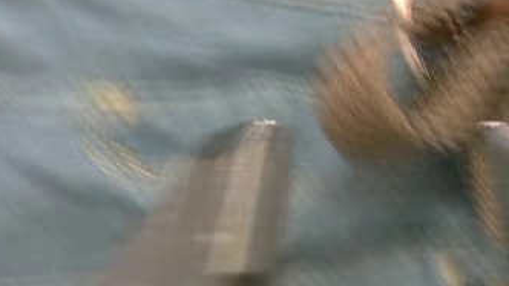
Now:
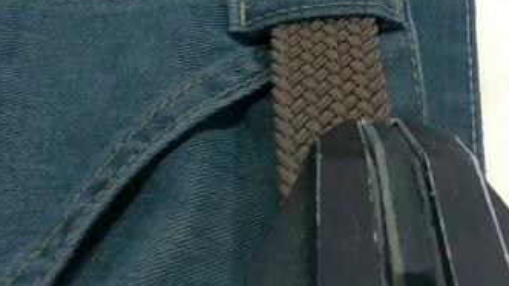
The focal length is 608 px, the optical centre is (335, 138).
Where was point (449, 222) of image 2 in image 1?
on the gripper
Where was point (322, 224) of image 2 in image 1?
on the gripper
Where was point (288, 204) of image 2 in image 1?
on the gripper
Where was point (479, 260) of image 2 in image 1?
on the gripper
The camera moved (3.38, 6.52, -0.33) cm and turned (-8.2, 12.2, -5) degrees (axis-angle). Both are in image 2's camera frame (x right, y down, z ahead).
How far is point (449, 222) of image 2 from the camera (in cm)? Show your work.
Same point in image 1: it moves with the camera, so can't triangulate
Depth by eye ≈ 6.6 cm
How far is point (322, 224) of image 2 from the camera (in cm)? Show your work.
Same point in image 1: it moves with the camera, so can't triangulate
Depth by eye ≈ 6.5 cm
